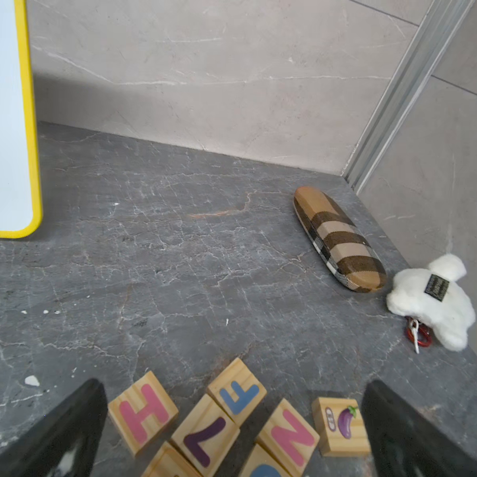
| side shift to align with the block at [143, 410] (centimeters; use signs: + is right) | -5.7 |
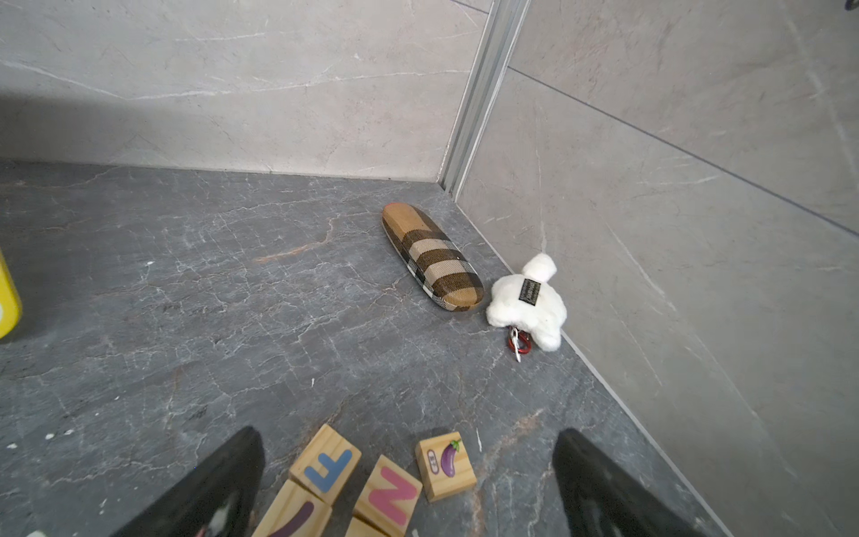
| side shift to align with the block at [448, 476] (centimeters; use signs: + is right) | 2.1 |
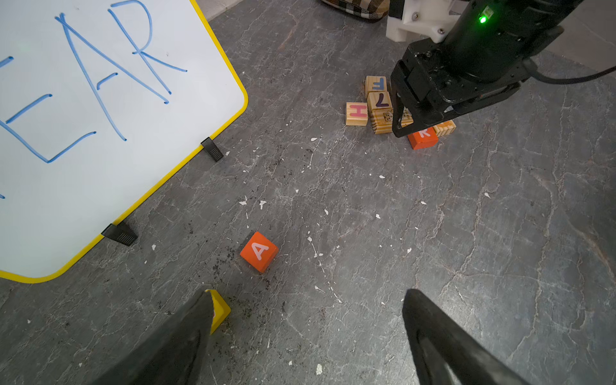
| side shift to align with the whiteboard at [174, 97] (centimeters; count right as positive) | -15.2 |
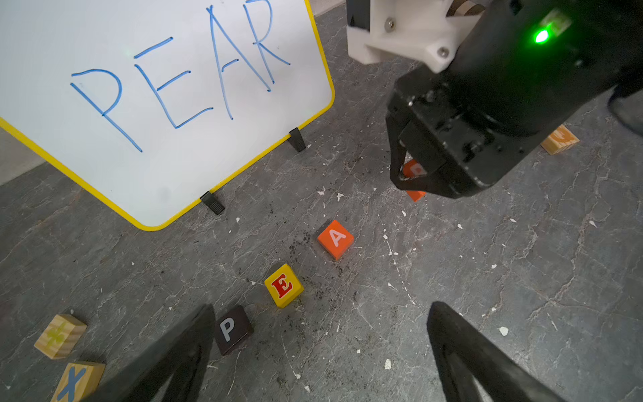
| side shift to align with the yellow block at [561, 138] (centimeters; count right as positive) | 30.0 |
